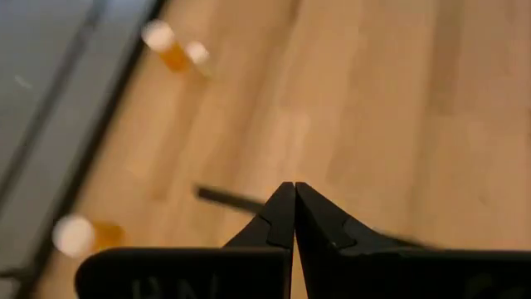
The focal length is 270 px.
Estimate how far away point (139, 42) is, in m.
0.486
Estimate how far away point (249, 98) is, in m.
0.425
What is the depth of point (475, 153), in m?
0.358
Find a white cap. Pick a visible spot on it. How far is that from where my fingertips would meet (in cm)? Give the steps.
Where the fingertips would meet: at (292, 199), depth ≈ 11.0 cm
White cap: at (72, 236), depth ≈ 32.9 cm
Forward = object depth − fingertip depth = 32.9 − 11.0 = 21.9 cm
Right of the fingertips ≈ -25.2 cm
Down from the fingertips ≈ 8.5 cm
Straight-line distance = √(forward² + right² + down²) = √(21.9² + (-25.2)² + 8.5²) = 34.5 cm
